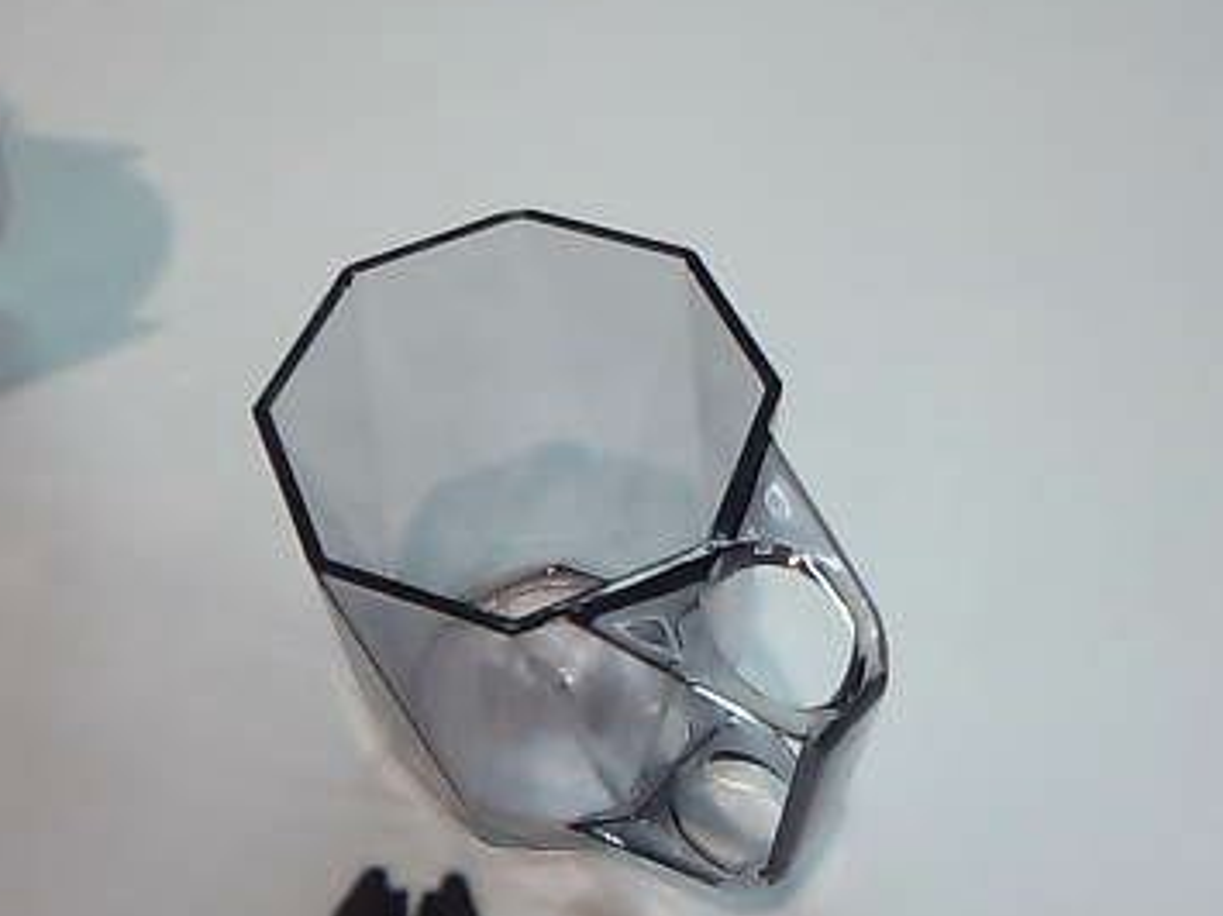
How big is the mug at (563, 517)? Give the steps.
True size ≈ 13.2 cm
Edges: (444, 237), (719, 883)
Apparent size = √((719 - 444)² + (883 - 237)²) = 702 px
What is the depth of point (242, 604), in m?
0.34
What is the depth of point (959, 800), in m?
0.30
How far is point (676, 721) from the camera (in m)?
0.27
